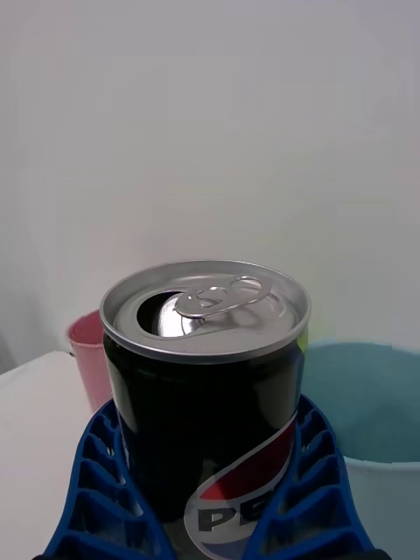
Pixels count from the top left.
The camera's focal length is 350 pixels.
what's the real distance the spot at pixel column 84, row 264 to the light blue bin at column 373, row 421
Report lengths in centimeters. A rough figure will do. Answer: ~60 centimeters
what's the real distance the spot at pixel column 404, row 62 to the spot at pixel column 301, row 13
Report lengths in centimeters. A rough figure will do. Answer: ~11 centimeters
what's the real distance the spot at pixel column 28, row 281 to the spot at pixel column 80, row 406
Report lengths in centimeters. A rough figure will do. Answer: ~43 centimeters
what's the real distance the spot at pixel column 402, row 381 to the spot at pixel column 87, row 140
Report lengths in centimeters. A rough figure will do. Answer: ~57 centimeters
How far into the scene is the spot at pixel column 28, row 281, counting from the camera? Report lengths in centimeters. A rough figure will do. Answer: ~96 centimeters
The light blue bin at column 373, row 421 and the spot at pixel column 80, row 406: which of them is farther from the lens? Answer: The spot at pixel column 80, row 406
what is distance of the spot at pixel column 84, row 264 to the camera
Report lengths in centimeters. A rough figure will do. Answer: ~73 centimeters
